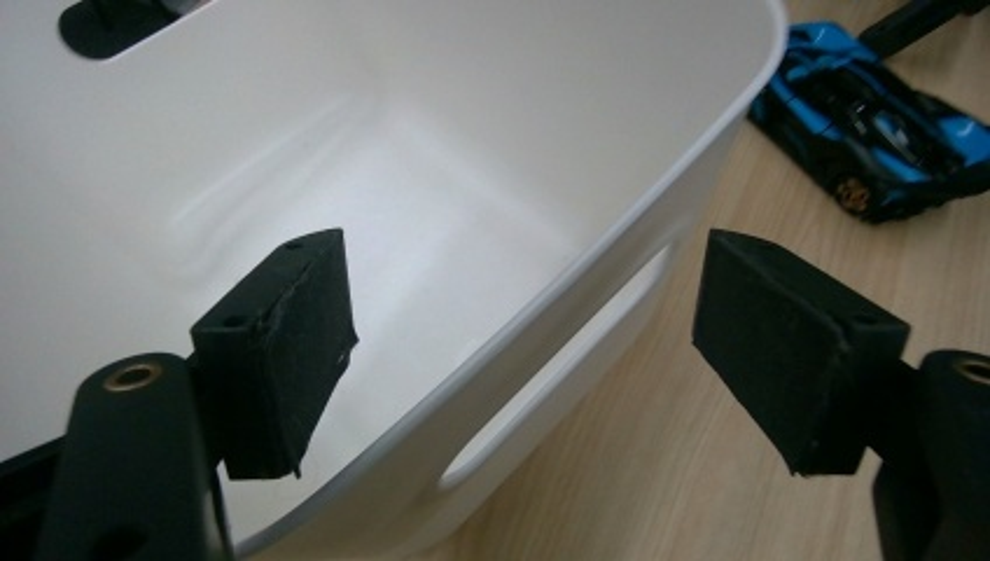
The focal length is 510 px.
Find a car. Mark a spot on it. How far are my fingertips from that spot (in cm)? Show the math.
Where the fingertips would meet: pixel (517, 258), depth ≈ 10.8 cm
Car: pixel (886, 146), depth ≈ 23.3 cm
Forward = object depth − fingertip depth = 23.3 − 10.8 = 12.5 cm
Right of the fingertips ≈ 17.7 cm
Down from the fingertips ≈ -5.8 cm
Straight-line distance = √(forward² + right² + down²) = √(12.5² + 17.7² + (-5.8)²) = 22.4 cm
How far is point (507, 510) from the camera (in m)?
0.20
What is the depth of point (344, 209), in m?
0.27
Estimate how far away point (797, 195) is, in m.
0.26
